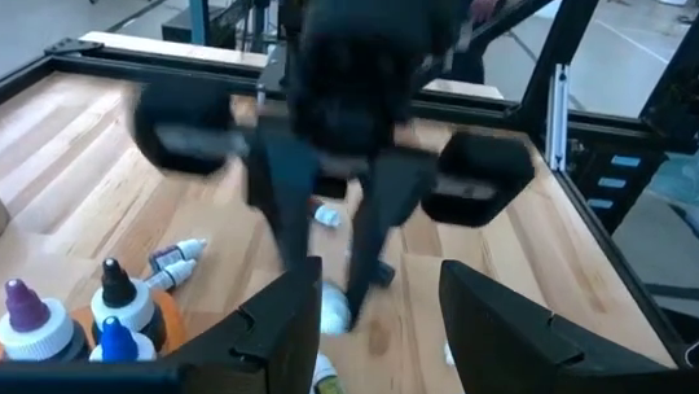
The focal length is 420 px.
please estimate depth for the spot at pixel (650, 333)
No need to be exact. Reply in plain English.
The spot at pixel (650, 333) sits about 37 centimeters away.
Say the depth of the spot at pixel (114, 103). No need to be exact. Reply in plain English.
Around 59 centimeters.
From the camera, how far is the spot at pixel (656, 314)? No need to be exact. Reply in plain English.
The camera is 39 centimeters from the spot at pixel (656, 314).
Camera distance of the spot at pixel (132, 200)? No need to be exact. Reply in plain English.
The spot at pixel (132, 200) sits about 43 centimeters away.
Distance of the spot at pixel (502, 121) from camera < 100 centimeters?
yep
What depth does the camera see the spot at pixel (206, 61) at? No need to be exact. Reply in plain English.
Depth: 70 centimeters.
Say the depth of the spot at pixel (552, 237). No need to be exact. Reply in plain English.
I'd estimate 47 centimeters.
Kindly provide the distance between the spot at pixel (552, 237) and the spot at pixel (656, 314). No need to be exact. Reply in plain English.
About 12 centimeters, straight-line.
